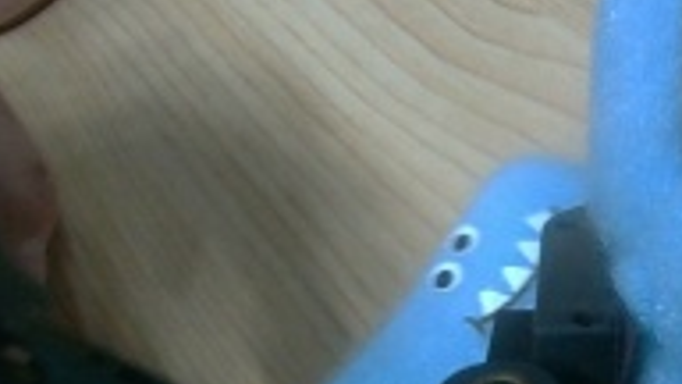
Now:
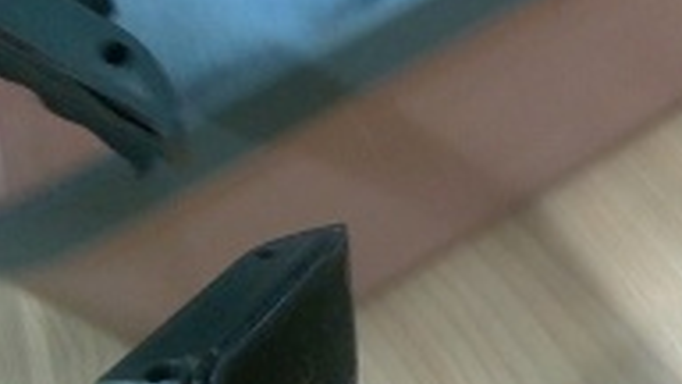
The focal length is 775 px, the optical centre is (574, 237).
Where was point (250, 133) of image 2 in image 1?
moved
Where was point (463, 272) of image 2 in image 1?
out of view
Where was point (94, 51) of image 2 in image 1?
moved
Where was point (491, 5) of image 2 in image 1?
out of view
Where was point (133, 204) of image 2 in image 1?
moved
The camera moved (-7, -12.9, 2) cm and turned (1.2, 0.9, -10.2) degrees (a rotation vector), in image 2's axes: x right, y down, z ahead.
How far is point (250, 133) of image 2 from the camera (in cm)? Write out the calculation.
Same point in image 1: it moved, so can't triangulate
Depth ≈ 15.4 cm
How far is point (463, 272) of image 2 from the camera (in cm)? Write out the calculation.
Same point in image 1: out of view, so can't triangulate
Depth ≈ 22.2 cm
